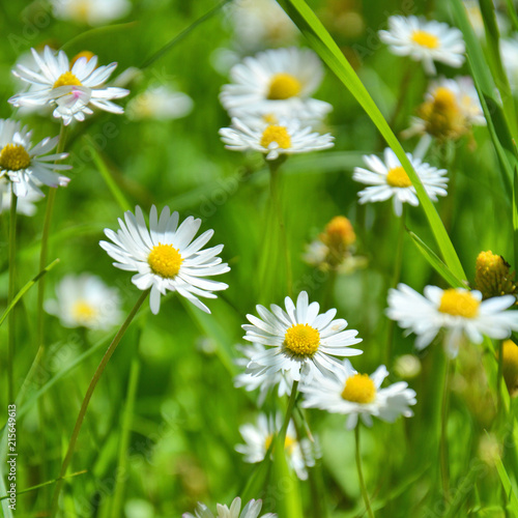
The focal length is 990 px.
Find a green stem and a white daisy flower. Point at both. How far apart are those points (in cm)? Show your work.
Green stem: at (11, 296), depth ≈ 19.2 cm
White daisy flower: at (166, 256), depth ≈ 17.6 cm
Difference in the image plane ≈ 3.2 cm
Depth difference = 19.2 − 17.6 = 1.6 cm
Distance = √(difference in the image plane² + depth difference²) = √(3.2² + 1.6²) = 3.6 cm
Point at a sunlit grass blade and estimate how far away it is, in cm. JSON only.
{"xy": [436, 262], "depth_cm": 18.0}
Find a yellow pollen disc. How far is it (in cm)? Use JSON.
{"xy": [459, 304], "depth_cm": 16.5}
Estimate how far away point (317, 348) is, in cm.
17.6
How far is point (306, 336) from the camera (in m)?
0.17
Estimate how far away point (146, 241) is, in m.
0.18
